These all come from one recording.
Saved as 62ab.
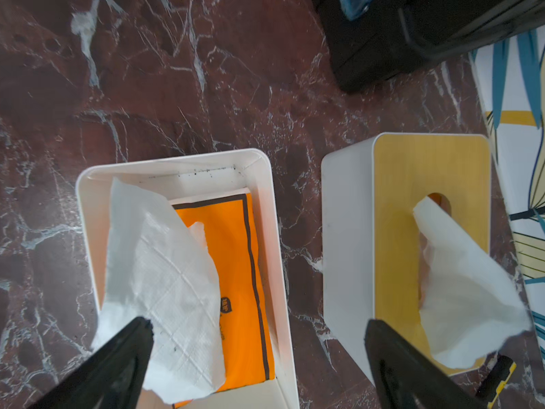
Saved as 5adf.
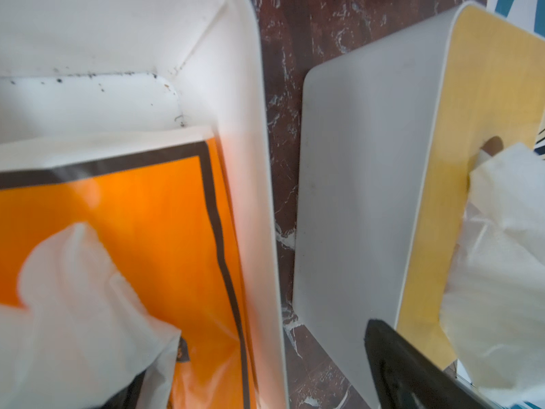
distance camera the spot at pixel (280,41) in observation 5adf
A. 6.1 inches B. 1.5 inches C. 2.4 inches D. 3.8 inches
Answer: A. 6.1 inches
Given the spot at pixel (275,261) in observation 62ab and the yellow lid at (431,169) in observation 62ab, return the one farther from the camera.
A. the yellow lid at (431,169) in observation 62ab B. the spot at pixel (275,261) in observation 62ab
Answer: A. the yellow lid at (431,169) in observation 62ab
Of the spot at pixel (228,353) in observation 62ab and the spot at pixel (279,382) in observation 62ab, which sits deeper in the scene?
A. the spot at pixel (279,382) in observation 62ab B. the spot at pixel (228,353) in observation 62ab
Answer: A. the spot at pixel (279,382) in observation 62ab
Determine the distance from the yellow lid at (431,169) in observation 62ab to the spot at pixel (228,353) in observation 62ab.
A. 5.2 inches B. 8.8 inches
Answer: B. 8.8 inches
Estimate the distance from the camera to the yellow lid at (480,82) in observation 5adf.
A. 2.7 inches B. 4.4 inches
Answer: B. 4.4 inches
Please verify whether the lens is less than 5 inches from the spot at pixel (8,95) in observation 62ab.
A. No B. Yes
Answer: A. No
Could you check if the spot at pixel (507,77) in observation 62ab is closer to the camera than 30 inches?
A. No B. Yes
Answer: B. Yes
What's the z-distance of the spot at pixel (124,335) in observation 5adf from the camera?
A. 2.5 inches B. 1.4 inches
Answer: A. 2.5 inches
